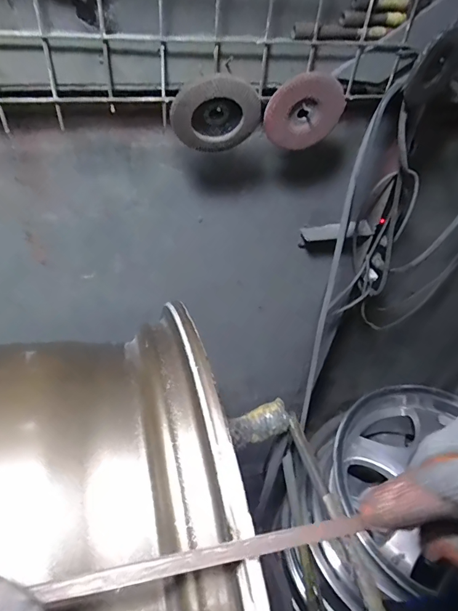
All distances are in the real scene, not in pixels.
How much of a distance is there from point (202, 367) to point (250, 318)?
538 mm

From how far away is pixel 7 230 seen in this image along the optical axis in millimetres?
538

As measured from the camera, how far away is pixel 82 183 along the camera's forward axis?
0.52 m

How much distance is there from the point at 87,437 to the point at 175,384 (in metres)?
0.07

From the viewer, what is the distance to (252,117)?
445mm

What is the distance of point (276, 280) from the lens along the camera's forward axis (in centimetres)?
72.5

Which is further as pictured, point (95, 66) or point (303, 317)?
point (303, 317)

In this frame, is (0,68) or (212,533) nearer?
(212,533)

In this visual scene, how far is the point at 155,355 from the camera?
0.990ft

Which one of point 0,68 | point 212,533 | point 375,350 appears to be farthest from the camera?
point 375,350

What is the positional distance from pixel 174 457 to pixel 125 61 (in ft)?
1.25

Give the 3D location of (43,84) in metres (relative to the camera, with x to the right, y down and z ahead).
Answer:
(-0.182, -0.217, 0.393)

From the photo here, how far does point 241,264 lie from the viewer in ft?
2.30

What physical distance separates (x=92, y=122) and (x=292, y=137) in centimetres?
23.8

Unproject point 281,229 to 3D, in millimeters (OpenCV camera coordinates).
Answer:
(85, -125, 655)

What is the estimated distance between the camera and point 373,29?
0.44 meters

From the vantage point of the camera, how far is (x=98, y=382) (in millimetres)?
305

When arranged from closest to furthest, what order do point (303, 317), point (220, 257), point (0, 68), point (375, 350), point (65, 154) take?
point (0, 68)
point (65, 154)
point (220, 257)
point (303, 317)
point (375, 350)

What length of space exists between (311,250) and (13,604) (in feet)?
2.02

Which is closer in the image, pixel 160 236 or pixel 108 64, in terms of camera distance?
pixel 108 64

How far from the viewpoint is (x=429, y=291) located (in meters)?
0.98

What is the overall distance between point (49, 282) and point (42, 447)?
404 millimetres

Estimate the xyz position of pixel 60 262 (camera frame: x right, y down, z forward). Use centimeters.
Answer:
(-25.0, -6.4, 59.2)
